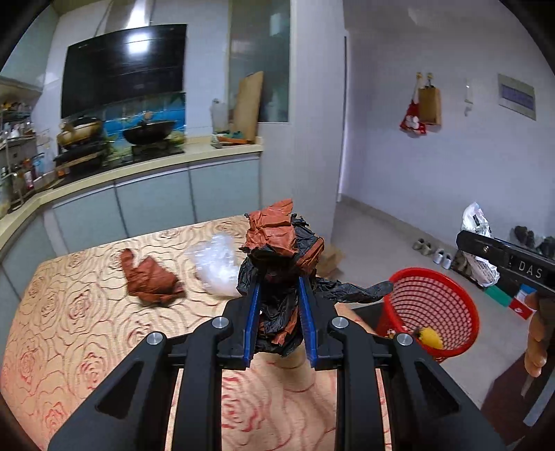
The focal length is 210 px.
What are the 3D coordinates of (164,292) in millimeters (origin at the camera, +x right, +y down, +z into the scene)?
(-160, 88, 266)

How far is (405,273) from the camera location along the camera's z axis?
35.1 cm

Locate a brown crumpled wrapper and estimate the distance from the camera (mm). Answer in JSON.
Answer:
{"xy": [149, 278], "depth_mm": 251}

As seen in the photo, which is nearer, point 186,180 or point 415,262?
point 186,180

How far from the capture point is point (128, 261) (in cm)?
24.2

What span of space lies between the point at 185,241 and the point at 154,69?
1.24m

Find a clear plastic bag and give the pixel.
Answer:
(215, 267)

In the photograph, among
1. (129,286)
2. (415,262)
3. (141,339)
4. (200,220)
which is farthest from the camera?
(415,262)

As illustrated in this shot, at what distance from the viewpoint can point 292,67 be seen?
0.69 m

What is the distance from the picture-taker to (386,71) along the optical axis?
143.3cm

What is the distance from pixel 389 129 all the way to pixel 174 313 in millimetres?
2184

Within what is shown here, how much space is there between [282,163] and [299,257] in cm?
89.4

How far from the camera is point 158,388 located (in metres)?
0.04

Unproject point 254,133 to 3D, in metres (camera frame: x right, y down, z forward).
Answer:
(-0.119, -0.507, 1.028)

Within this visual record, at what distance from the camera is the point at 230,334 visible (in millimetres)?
72

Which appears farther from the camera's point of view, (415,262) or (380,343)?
(415,262)

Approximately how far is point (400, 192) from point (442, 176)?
49.2cm

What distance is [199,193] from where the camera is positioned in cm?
98.2

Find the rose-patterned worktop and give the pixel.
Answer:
(80, 312)

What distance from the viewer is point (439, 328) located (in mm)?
322
